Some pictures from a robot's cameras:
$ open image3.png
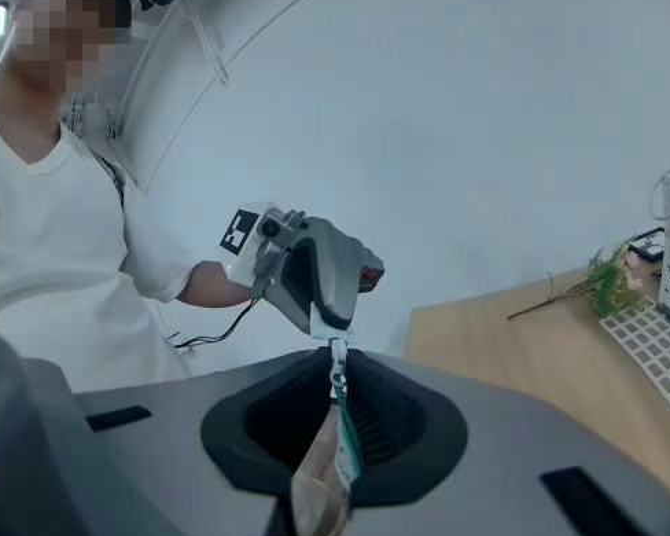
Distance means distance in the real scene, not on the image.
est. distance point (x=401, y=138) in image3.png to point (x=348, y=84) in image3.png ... 29.4 cm.
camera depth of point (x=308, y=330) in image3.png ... 13.1 cm.
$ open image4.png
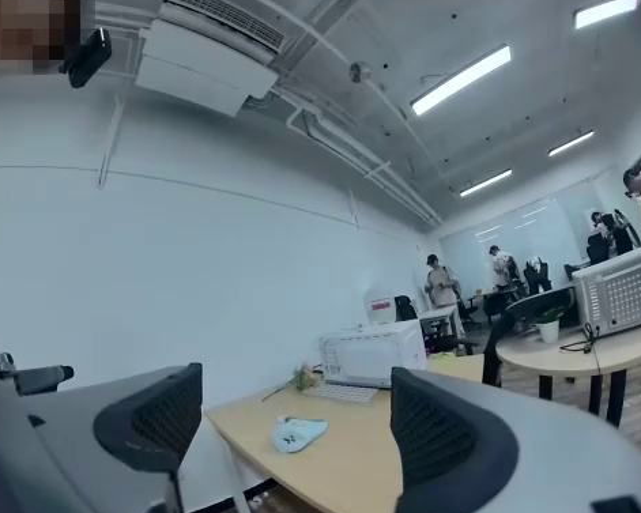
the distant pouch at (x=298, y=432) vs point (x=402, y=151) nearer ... The distant pouch at (x=298, y=432).
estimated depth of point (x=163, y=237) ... 100.5 cm.
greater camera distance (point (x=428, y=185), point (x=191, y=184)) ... Point (x=428, y=185).
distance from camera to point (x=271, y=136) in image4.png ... 209.4 cm.
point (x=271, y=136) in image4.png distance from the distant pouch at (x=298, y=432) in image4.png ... 251.1 cm.
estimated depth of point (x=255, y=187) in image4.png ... 166.8 cm.
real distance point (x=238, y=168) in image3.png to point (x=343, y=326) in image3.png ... 106.8 cm.
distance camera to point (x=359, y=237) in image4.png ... 269.2 cm.
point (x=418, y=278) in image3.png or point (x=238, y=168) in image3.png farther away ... Point (x=238, y=168) in image3.png.
